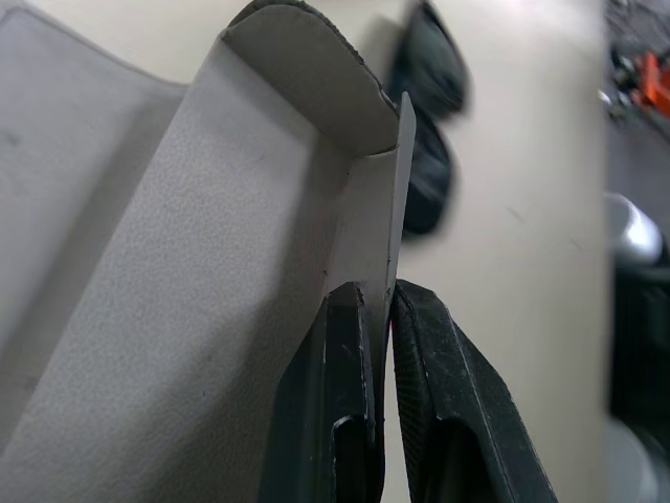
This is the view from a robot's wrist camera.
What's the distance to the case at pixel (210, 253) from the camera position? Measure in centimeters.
9.9 centimeters.
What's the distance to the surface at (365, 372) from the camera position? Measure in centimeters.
6.6 centimeters.
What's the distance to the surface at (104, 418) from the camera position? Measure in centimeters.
7.7 centimeters.
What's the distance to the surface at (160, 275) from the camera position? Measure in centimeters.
9.0 centimeters.
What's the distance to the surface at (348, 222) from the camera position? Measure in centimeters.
12.7 centimeters.
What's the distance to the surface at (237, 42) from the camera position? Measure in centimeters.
11.9 centimeters.
